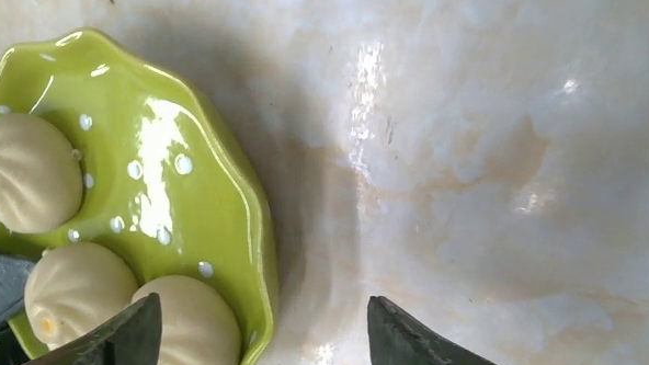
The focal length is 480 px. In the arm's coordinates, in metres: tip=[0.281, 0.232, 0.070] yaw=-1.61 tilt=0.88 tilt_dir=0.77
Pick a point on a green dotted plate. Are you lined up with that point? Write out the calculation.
Green dotted plate: at (174, 212)
Spot straight below the gripper: (357, 260)
Error right in the picture: about -0.083 m
Error up in the picture: about 0.009 m
Picture right, in the arm's axes = (cos(yaw), sin(yaw)) = (cos(-1.61), sin(-1.61)) = (-0.039, -0.999)
Picture up, in the arm's axes = (-sin(yaw), cos(yaw)) = (0.999, -0.039)
Move = error right * picture right + error up * picture up = -0.083 * (-0.039, -0.999) + 0.009 * (0.999, -0.039) = (0.012, 0.083) m
Target = tip + move = (0.281, 0.232) + (0.012, 0.083) = (0.293, 0.315) m
Distance to move = sqrt(0.012^2 + 0.083^2) = 0.084 m
Lined up (within 0.02 m)? 0.084 >= 0.02, so no
